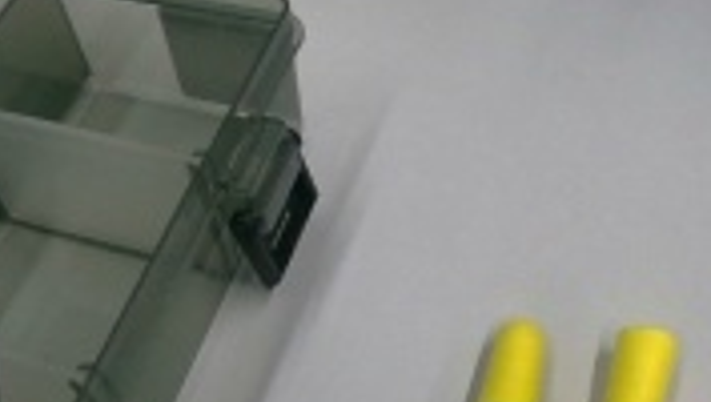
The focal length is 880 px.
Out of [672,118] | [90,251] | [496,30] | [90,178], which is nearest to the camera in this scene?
[90,178]

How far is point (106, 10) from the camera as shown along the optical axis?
22.0 centimetres

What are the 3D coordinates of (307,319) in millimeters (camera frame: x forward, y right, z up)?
(200, -11, -28)

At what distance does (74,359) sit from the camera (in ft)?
0.635

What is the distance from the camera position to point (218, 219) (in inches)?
7.09

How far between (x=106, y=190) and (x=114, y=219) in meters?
0.011

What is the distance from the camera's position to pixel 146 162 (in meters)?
0.177

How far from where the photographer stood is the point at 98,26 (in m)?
0.225

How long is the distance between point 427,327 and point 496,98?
7.2 cm

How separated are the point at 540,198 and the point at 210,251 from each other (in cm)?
8.4

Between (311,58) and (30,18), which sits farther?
(311,58)

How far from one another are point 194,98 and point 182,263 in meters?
0.076

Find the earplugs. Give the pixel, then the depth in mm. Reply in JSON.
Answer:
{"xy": [512, 383], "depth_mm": 174}

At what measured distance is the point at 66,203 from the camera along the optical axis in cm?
20.1

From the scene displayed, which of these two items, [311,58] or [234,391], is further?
[311,58]

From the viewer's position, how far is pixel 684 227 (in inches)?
8.27

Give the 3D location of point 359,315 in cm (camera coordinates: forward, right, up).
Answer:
(20.0, 0.1, -2.7)

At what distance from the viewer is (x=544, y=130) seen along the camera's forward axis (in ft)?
0.756
